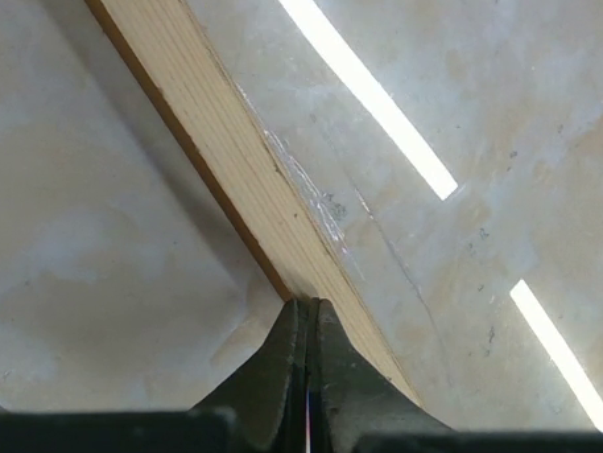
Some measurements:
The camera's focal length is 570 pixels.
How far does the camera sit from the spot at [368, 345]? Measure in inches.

6.5

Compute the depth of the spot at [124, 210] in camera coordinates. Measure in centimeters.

14.6

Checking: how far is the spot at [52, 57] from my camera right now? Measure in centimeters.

13.4

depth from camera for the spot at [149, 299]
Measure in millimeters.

153

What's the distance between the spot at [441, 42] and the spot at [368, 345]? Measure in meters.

0.094

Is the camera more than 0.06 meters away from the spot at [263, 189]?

Yes.

